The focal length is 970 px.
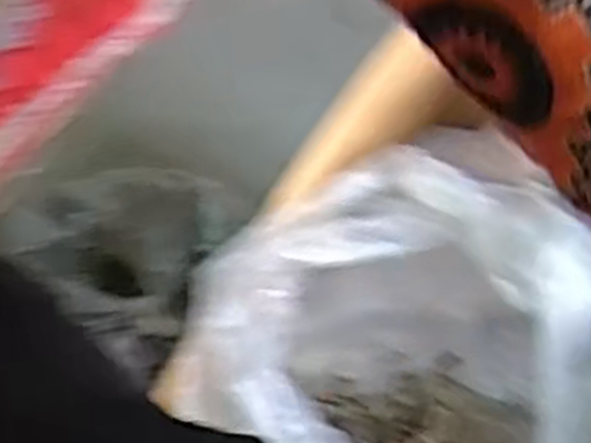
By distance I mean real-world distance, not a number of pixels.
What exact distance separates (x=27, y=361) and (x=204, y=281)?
0.433ft

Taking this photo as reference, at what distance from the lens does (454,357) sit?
84.5cm

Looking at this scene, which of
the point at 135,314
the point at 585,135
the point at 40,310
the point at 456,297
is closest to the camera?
the point at 585,135

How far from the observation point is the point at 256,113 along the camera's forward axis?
1422 millimetres

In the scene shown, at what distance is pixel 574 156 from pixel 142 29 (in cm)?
34.3

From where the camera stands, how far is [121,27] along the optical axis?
0.523 m

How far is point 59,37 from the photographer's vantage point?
1.719 ft

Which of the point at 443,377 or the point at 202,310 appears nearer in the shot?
the point at 202,310

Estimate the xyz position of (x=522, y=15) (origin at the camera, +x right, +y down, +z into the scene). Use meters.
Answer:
(0.047, -0.043, 0.205)

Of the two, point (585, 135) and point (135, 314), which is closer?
point (585, 135)

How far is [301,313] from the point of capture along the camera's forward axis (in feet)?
2.766

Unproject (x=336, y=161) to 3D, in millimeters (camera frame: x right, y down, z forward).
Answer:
(32, -48, 774)

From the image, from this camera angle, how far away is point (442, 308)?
2.731ft

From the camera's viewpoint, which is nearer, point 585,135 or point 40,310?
point 585,135

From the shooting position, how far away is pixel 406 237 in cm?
81.4

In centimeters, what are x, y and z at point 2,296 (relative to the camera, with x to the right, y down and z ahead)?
(-16.9, 4.3, 55.3)

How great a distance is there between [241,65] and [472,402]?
740 millimetres

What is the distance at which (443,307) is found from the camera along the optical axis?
832 millimetres

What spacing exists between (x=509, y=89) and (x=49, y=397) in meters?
0.403

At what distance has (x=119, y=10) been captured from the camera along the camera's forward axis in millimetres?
530

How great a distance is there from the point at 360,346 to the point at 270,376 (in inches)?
10.02

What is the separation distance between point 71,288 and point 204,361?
489 mm

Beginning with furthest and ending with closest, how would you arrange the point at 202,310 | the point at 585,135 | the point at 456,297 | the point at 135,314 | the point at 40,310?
the point at 135,314 > the point at 456,297 > the point at 202,310 > the point at 40,310 > the point at 585,135
